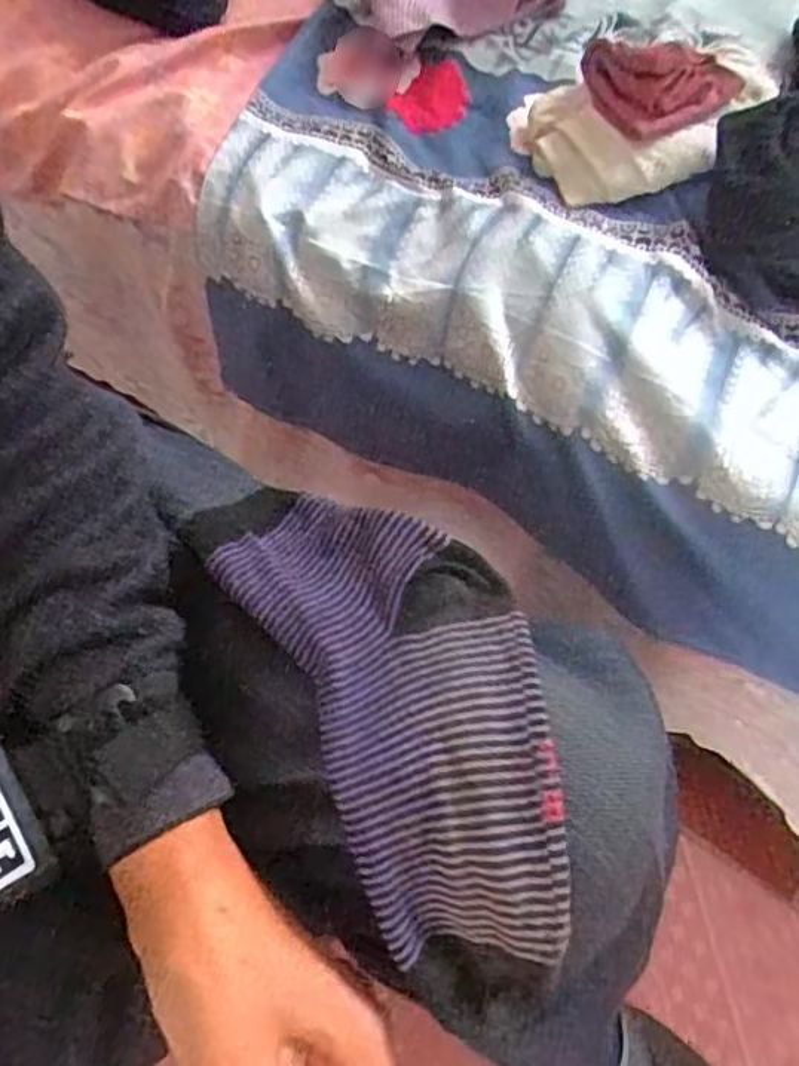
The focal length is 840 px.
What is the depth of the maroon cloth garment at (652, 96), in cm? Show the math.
Edges: (582, 79), (743, 88)
True span: about 11.4 cm
Apparent span = sqrt((743 - 582)^2 + (88 - 79)^2) = 161 px
Depth = focal length * true span / apparent span = 840 * 11.4 / 161 = 59.5 cm
